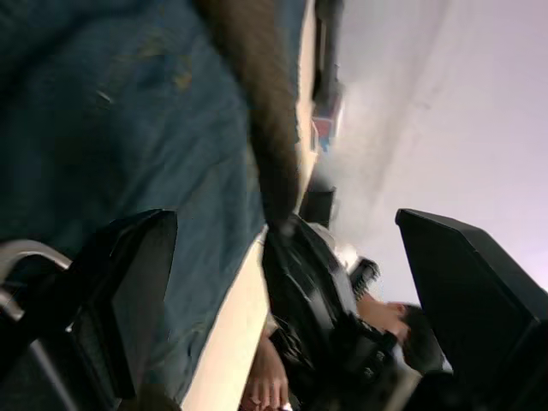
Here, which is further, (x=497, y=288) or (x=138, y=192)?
(x=138, y=192)

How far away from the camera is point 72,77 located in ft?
0.373

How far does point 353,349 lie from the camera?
152mm

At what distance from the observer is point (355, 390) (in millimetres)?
143

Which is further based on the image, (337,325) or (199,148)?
(199,148)

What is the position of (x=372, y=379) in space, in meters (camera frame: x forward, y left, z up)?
(0.146, -0.043, -0.076)

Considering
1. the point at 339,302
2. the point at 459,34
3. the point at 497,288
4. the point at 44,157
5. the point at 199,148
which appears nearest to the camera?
the point at 497,288

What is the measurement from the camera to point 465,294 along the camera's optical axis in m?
0.073

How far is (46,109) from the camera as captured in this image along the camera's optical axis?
109mm

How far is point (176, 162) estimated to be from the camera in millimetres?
183

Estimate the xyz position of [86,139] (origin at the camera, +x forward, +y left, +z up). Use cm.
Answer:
(12.5, 7.0, 2.5)

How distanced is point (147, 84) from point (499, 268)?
5.78 inches

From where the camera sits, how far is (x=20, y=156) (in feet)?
0.336

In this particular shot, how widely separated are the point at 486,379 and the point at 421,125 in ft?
2.483

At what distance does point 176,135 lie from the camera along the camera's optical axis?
17.8 centimetres

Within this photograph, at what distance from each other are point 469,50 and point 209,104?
602 millimetres

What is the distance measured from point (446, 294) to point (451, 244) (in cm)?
1.2
